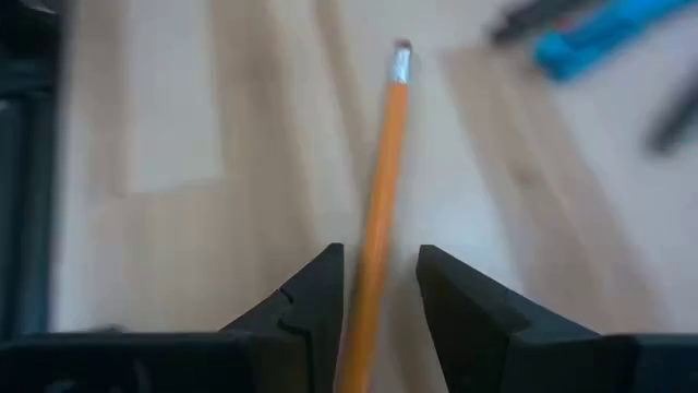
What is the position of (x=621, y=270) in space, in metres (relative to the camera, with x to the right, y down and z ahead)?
(0.079, 0.021, 0.103)

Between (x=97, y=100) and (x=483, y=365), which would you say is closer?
(x=483, y=365)

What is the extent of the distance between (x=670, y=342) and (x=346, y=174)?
0.271 ft

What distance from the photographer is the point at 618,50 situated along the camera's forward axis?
12.7 cm

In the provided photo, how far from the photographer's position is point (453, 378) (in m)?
0.083

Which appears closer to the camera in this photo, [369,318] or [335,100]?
[369,318]

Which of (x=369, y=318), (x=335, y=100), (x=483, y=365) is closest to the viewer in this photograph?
(x=483, y=365)

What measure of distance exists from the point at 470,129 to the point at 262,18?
3.20 inches

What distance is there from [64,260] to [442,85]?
0.124 meters

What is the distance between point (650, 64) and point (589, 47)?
2.6 cm

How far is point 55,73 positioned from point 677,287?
0.201 metres

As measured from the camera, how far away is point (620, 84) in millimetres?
123

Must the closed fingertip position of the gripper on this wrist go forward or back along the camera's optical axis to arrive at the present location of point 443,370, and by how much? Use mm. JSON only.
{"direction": "back", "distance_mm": 21}

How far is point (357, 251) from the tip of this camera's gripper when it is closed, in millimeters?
12

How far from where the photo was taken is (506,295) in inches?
2.89

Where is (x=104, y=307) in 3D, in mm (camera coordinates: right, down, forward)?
(-65, 29, 93)

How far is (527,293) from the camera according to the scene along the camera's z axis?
0.327 ft

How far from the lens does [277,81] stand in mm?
116

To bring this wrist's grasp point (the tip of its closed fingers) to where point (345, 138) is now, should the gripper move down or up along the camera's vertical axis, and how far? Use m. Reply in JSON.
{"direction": "up", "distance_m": 0.037}

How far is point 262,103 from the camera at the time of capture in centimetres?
11.3

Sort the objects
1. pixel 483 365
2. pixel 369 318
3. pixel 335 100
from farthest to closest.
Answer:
pixel 335 100, pixel 369 318, pixel 483 365

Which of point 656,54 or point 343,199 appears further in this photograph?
point 656,54

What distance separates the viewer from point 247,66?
0.385 ft

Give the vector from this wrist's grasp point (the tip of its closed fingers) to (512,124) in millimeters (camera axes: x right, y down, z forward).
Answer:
(42, -43, 7)

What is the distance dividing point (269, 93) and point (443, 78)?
0.058 meters

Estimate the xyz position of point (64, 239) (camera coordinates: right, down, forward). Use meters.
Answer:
(-0.079, 0.011, 0.098)

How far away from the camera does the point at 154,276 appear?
0.096 meters
